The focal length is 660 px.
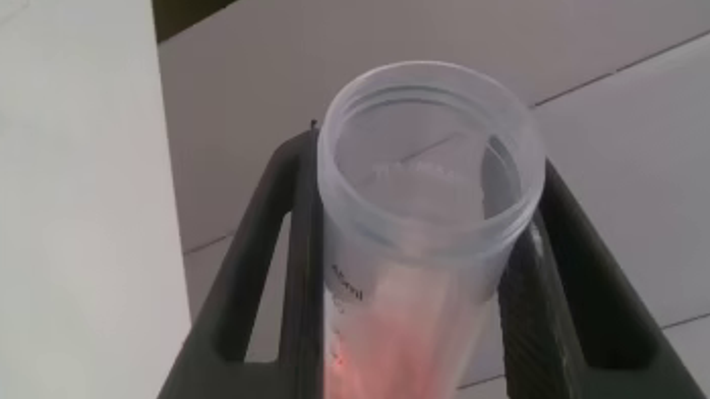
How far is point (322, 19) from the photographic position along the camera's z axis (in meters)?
1.211

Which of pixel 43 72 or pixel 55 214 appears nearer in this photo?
pixel 55 214

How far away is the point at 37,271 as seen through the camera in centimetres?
30.9

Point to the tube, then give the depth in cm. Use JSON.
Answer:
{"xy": [407, 271], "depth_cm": 10.3}

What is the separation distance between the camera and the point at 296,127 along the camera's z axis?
123.8cm

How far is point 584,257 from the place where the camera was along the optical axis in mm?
97

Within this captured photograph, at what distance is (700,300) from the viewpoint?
3.201ft

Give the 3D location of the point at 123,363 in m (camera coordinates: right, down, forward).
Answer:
(-0.118, 0.083, 0.336)

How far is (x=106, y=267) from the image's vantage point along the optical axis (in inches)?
13.80

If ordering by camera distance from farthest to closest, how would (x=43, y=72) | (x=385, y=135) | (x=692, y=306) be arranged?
(x=692, y=306) > (x=43, y=72) > (x=385, y=135)

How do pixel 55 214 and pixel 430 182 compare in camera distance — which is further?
pixel 55 214

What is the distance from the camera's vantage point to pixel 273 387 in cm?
7.6

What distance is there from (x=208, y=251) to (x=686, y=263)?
83.8cm

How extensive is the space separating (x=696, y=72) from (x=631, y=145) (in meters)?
0.146

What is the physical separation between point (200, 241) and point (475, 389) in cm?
61.8

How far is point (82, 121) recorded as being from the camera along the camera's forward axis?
375 mm

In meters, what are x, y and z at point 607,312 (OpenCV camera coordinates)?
(0.034, 0.015, 0.090)

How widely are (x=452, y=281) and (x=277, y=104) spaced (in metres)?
1.170
